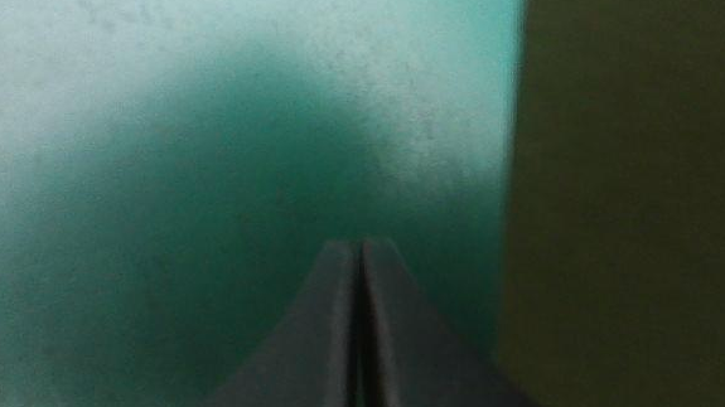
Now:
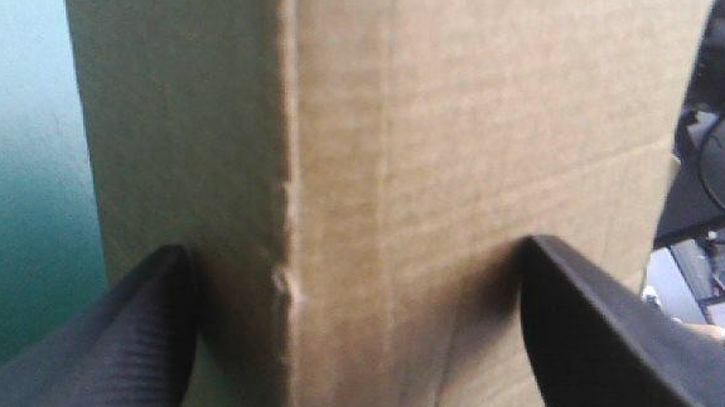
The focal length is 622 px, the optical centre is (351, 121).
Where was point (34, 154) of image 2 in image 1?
[320, 30]
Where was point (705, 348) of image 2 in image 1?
on the gripper
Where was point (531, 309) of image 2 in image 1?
on the gripper
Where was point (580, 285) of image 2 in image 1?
on the gripper
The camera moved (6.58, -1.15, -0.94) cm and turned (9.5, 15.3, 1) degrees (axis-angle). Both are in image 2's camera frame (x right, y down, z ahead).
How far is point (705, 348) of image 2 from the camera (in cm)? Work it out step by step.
Match in image 1: it moves with the camera, so can't triangulate
Depth: about 7.8 cm
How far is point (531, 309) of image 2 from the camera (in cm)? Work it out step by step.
Match in image 1: it moves with the camera, so can't triangulate
Depth: about 11.3 cm
